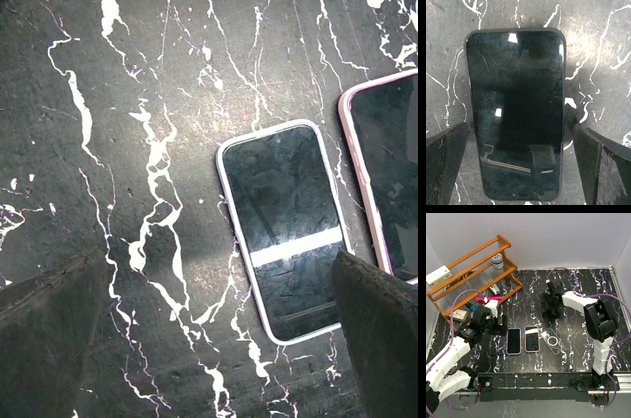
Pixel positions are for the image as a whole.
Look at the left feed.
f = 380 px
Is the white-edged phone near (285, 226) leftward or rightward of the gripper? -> Right
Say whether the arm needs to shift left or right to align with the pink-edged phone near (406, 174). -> Right
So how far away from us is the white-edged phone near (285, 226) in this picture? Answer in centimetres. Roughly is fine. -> ~26 cm
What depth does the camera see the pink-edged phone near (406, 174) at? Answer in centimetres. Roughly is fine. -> ~27 cm
